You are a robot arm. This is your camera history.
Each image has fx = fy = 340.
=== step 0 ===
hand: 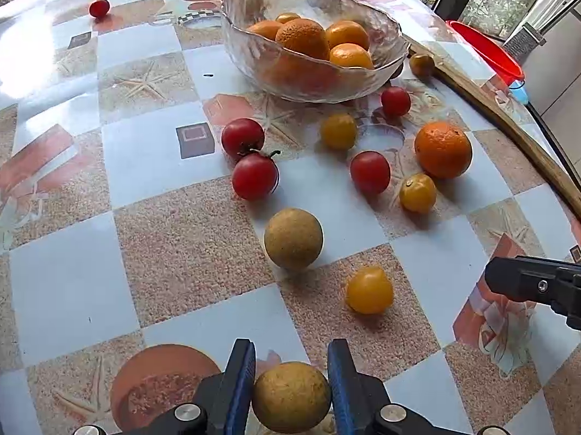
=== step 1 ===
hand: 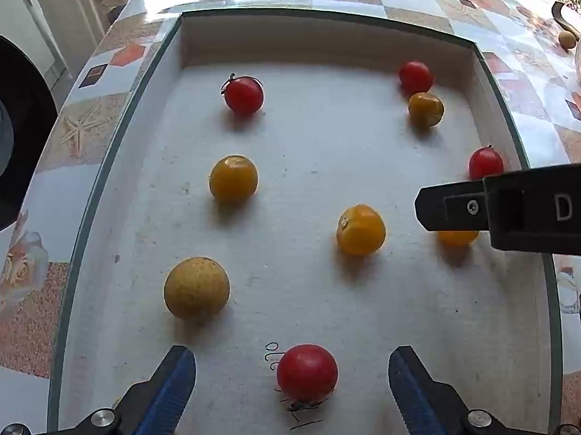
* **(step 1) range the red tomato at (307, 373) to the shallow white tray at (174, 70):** 20.1 centimeters
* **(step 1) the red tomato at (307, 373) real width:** 2.3 centimeters
